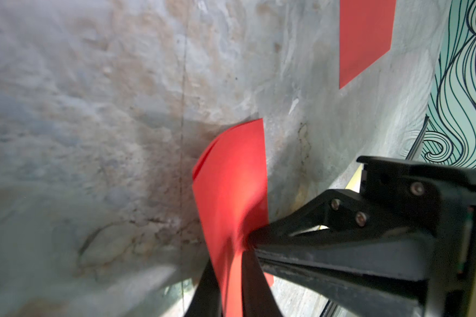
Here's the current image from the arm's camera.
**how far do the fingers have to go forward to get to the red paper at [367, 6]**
0.119 m.

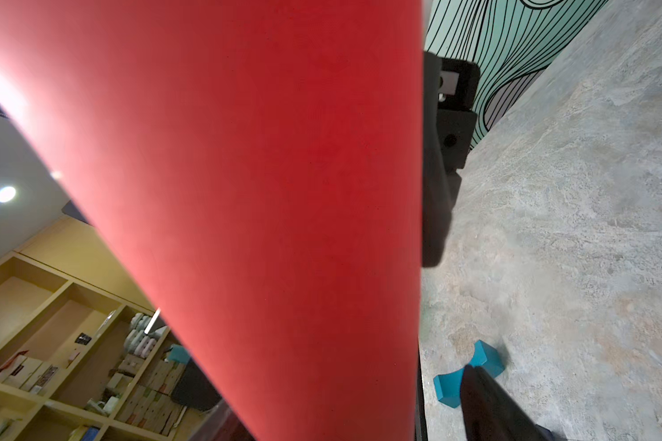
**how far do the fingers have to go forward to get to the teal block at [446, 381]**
0.161 m.

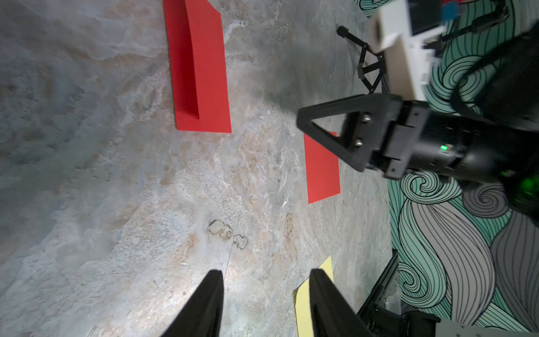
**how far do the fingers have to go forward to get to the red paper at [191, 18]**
0.170 m.

